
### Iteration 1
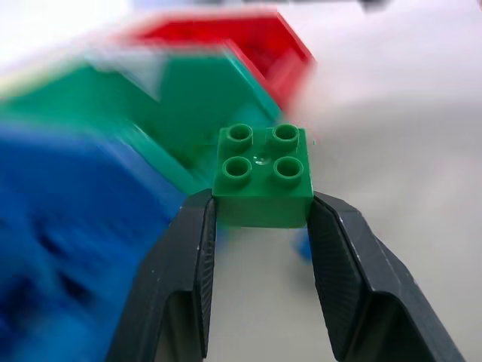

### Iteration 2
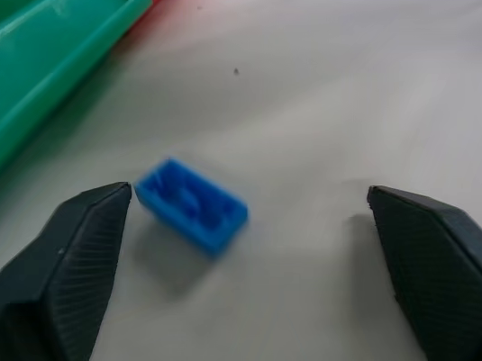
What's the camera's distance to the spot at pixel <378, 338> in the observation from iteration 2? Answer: 8.8 centimeters, roughly.
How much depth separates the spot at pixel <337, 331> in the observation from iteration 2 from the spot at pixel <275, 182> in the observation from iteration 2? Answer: Looks like 3.3 centimeters.
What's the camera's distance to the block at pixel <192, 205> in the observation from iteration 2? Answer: Roughly 10.3 centimeters.
